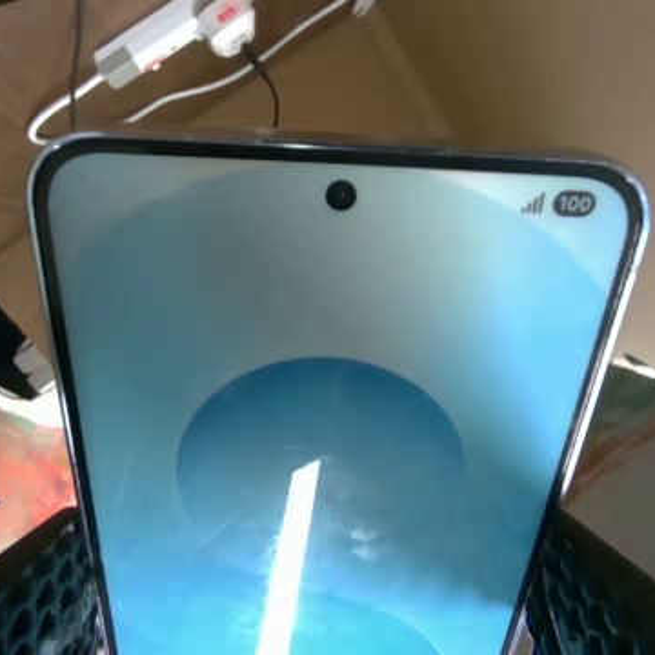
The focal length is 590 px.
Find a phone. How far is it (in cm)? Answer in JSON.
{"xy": [335, 308], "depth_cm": 7.3}
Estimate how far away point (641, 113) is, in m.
0.593
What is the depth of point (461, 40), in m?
0.796
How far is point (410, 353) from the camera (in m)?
0.075
